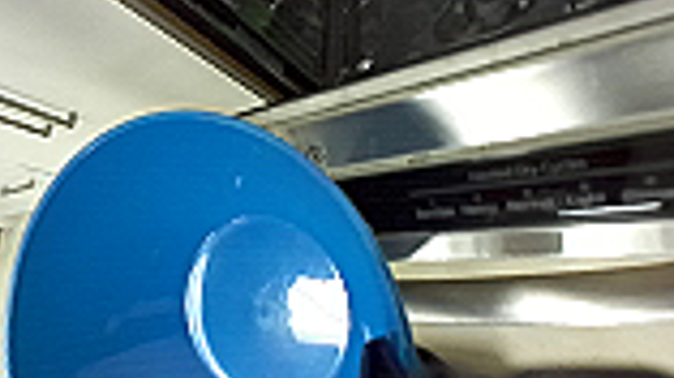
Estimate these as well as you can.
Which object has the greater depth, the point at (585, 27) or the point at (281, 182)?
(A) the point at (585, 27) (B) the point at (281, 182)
(A) the point at (585, 27)
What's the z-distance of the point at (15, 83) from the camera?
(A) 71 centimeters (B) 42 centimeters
(A) 71 centimeters
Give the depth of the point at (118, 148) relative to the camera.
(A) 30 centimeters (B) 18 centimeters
(B) 18 centimeters
